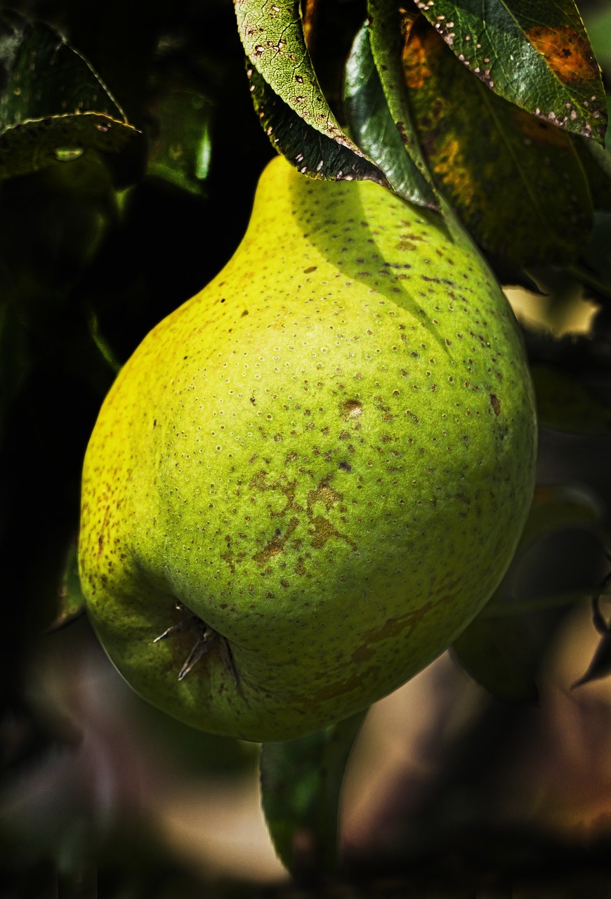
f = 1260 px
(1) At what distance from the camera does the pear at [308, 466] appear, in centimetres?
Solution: 18.0
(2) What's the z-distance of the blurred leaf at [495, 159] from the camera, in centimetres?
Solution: 21.4
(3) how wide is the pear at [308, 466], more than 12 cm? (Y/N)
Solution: N.
